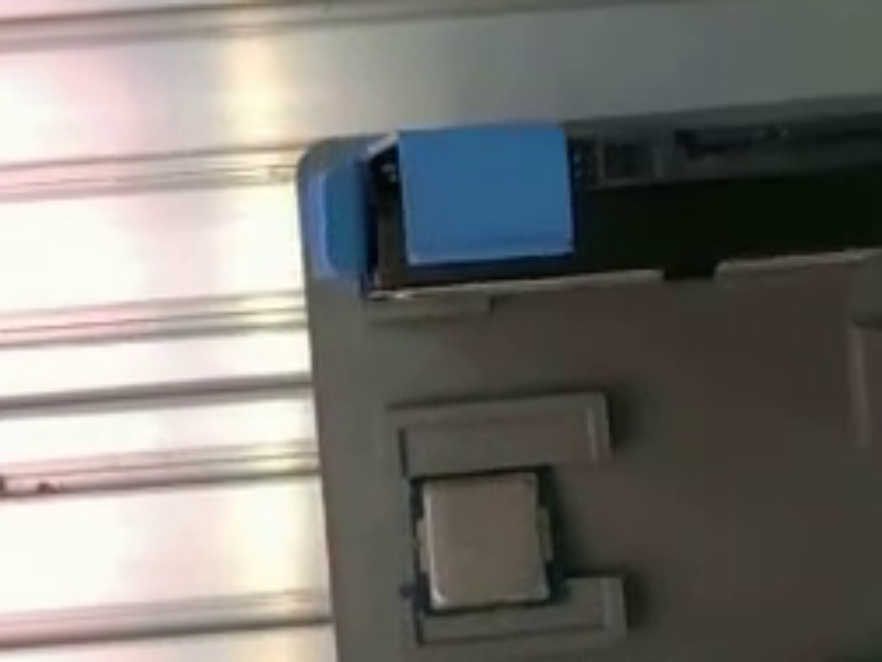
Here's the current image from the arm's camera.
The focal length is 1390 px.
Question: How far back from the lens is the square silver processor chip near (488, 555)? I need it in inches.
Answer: Its depth is about 13.9in.

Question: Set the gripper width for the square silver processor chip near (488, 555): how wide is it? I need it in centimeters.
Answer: Looks like 3.3cm.

